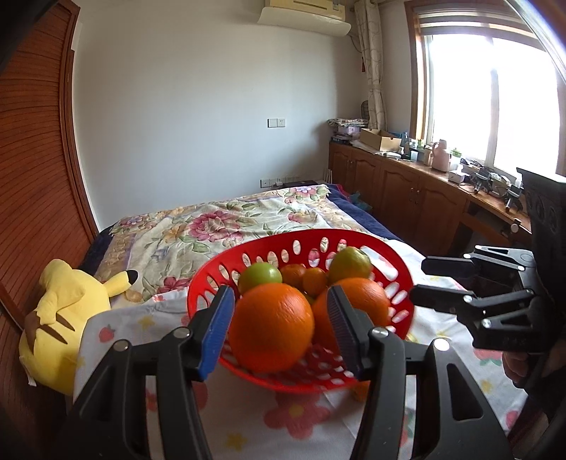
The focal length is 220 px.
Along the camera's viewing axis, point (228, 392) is 19.5 centimetres out.
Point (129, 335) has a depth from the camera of 24.2 centimetres.
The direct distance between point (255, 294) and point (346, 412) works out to 17.2 centimetres.
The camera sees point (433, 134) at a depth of 146.8 centimetres.
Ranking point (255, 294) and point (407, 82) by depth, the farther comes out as point (407, 82).
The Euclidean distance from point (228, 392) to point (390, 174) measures 171.0 centimetres.
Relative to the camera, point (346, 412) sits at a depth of 16.9 centimetres.
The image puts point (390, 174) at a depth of 149.3 centimetres.
